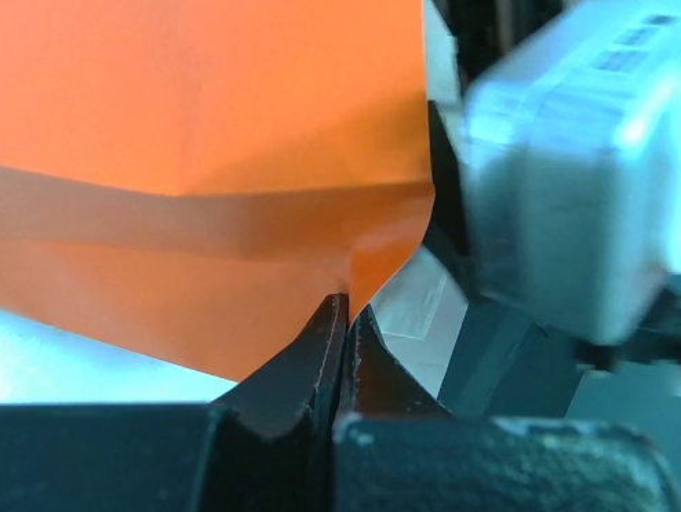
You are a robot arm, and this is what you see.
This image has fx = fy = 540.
<question>What is the depth value of point 568,108, in centimetres?</question>
<answer>7.0</answer>
<question>What's the as-the-crow-flies distance from point 652,95 to point 310,191, in centimetres?</question>
<answer>7.8</answer>
<question>Find out if point 128,32 is farther than 30 centimetres from the camera
Write 1 for yes and 0 for no.</question>
<answer>0</answer>
<question>What's the depth to point 310,191, in centimetres?</question>
<answer>12.9</answer>
<question>Camera distance of point 477,238, in centimetres?</question>
<answer>9.2</answer>
<question>Pick the farther one: point 669,439 or point 652,95.</question>
<answer>point 669,439</answer>
<question>Depth reading at point 279,251, in centimetres?</question>
<answer>15.1</answer>
